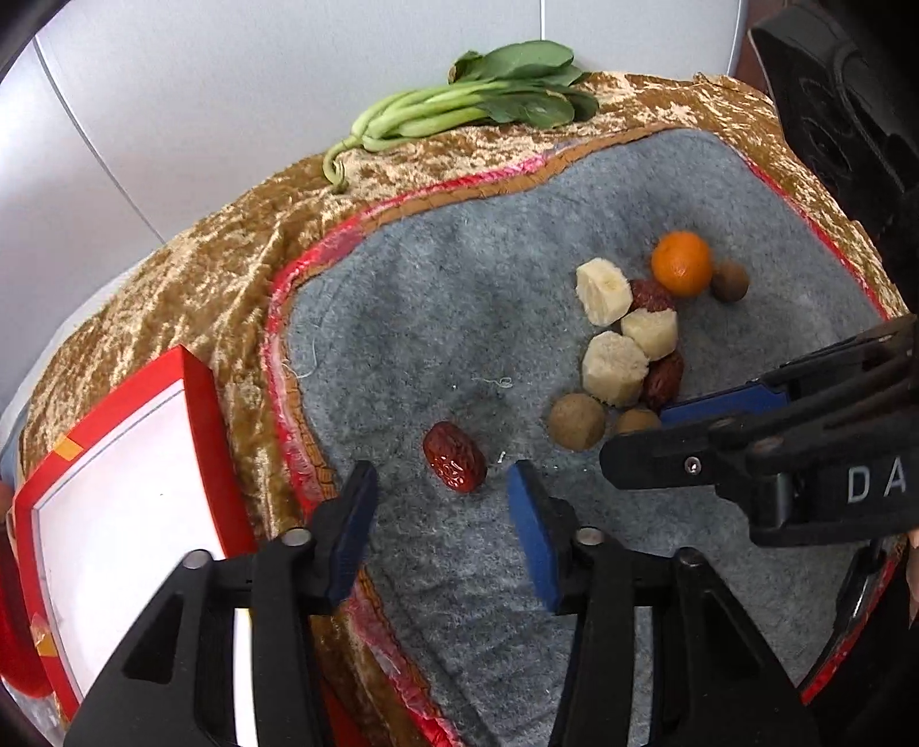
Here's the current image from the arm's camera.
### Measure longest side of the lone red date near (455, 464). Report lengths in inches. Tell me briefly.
Around 1.1 in, longest side.

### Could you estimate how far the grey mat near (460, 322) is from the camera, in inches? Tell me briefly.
Estimated at 6.0 in.

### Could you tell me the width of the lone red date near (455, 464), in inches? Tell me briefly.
Around 0.7 in, I'd say.

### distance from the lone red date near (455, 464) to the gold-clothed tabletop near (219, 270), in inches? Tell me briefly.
Around 7.6 in, point to point.

